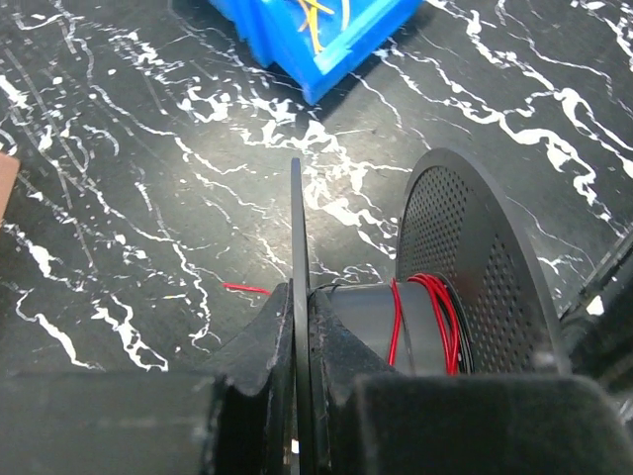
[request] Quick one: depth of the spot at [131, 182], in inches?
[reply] 13.9 inches
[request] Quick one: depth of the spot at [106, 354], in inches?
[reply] 13.2 inches
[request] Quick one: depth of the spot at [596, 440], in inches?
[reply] 1.2 inches
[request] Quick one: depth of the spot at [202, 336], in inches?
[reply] 13.2 inches
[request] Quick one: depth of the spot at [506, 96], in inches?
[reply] 14.0 inches
